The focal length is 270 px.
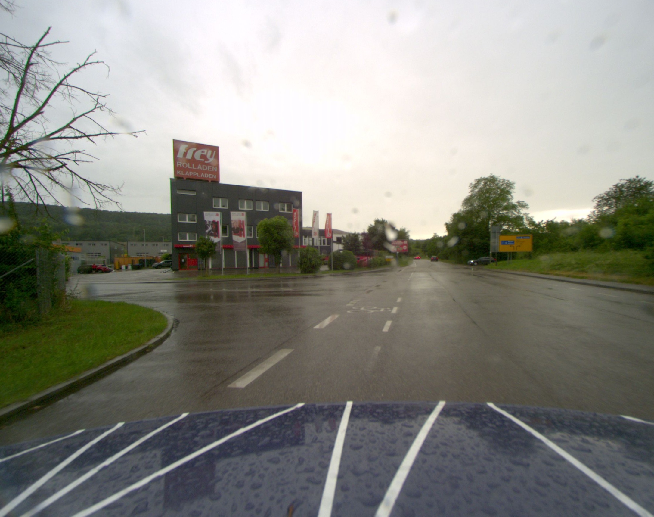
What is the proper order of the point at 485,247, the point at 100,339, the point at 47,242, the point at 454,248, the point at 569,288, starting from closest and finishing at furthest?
the point at 100,339
the point at 47,242
the point at 569,288
the point at 485,247
the point at 454,248

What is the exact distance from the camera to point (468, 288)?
42.8 ft

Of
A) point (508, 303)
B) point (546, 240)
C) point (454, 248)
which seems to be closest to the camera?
point (508, 303)

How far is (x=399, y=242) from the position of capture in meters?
61.9

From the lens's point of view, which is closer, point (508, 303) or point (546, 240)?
point (508, 303)

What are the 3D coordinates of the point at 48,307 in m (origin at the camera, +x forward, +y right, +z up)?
(9.09, -8.35, -1.49)

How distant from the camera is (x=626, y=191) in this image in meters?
41.6

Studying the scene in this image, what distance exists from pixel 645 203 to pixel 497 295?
38.7 m

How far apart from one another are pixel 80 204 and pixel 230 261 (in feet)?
98.6

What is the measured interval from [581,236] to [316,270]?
94.2ft

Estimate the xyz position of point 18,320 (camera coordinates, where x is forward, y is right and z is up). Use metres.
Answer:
(7.50, -7.59, -1.55)

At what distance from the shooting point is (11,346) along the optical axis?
6.54 m

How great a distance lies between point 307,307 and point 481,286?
9647 millimetres

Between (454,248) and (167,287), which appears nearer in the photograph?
(167,287)

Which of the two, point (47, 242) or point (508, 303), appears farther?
point (47, 242)

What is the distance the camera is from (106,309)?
11679 millimetres

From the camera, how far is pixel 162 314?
10.1 meters

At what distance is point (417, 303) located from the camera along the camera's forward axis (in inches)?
369

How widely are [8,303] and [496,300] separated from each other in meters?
13.8

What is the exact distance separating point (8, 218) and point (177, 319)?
233 inches

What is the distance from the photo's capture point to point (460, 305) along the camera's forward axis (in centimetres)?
871

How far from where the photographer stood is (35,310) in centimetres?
911

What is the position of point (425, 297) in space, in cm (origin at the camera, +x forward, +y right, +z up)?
(1062, 399, -157)
